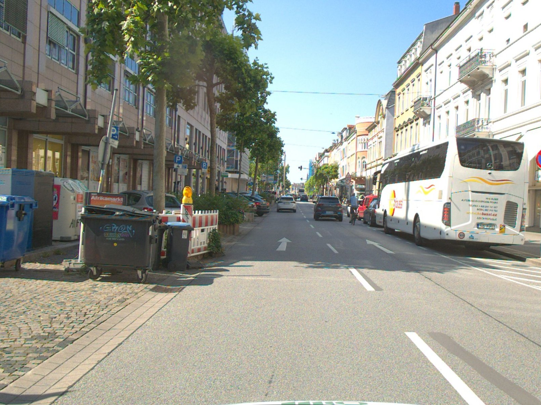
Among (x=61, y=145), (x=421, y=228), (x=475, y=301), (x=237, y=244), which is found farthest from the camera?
(x=61, y=145)

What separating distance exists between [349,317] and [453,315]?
138 cm

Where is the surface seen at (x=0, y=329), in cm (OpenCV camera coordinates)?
(-294, 132, 610)

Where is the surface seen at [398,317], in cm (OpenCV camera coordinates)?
(164, 141, 694)

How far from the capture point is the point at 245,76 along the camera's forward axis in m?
20.9

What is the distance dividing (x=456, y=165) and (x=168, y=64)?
28.7ft

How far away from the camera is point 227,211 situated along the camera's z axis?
21422mm

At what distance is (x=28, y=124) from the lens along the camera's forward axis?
72.9 feet

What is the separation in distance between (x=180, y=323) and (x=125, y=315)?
0.95m

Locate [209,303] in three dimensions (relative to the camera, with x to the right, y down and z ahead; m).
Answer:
(-0.86, 1.37, 7.82)

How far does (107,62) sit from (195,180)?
52833 mm

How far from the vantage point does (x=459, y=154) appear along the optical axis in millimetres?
15942

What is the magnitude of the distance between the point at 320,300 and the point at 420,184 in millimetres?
12058

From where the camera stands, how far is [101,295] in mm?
8237

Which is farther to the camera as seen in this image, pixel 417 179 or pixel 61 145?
pixel 61 145

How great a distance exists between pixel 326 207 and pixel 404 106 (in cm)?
3065

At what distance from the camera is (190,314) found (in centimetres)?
708

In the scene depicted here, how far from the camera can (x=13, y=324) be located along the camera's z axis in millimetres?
6373

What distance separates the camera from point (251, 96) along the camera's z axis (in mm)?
21404

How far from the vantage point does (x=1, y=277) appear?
9239 millimetres

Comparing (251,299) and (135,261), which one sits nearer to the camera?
(251,299)

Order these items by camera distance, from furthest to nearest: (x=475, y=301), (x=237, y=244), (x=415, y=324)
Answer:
(x=237, y=244) → (x=475, y=301) → (x=415, y=324)

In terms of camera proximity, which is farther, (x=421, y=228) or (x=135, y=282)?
(x=421, y=228)
